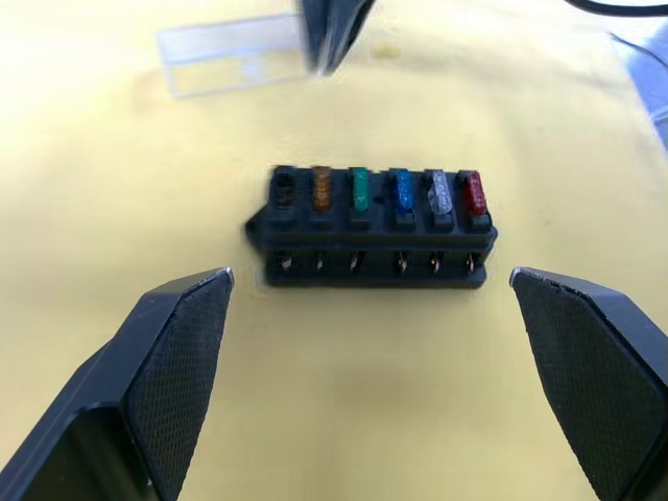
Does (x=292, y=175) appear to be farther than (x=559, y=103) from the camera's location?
No

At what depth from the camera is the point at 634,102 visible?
26.6 cm

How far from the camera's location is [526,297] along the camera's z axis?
9.5 centimetres

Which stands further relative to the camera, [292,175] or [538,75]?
[538,75]

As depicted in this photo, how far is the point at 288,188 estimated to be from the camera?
0.167 m

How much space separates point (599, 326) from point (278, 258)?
11.8 cm

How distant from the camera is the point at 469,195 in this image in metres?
0.166

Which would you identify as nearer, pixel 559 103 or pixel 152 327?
pixel 152 327

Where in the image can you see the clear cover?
(232, 53)

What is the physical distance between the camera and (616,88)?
0.902 ft

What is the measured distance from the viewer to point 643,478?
6.0 centimetres

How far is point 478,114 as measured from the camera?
0.248 meters

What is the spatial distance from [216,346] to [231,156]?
147 mm

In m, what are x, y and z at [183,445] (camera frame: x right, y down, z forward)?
(-0.026, 0.035, 0.071)

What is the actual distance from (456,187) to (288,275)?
0.079 meters

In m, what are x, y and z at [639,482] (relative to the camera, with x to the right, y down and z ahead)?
(0.046, 0.036, 0.061)

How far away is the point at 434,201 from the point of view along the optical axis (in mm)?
164

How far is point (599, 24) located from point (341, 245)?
32.0cm
